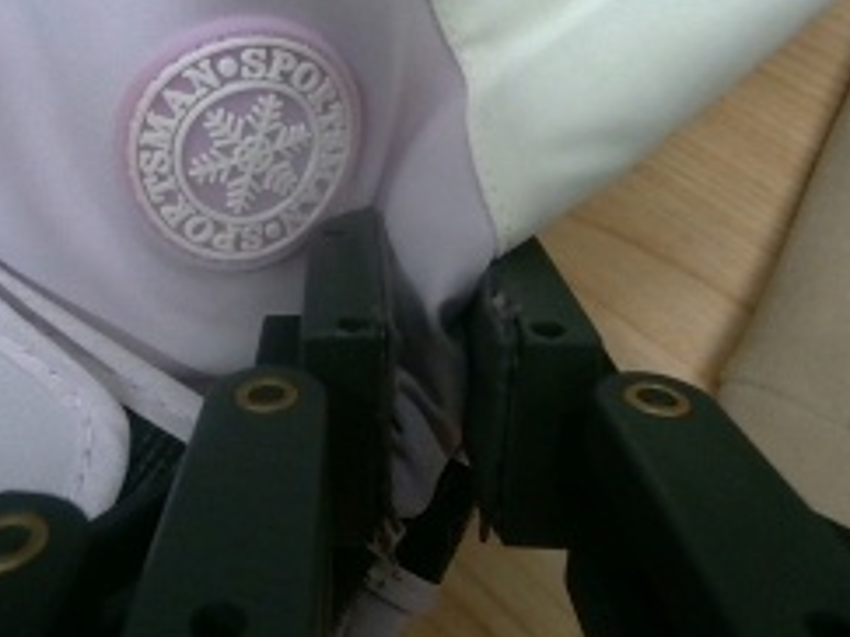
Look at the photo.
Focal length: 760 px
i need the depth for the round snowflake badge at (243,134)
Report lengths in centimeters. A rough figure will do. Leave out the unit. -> 8
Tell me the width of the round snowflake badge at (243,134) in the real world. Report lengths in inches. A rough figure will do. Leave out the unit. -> 1
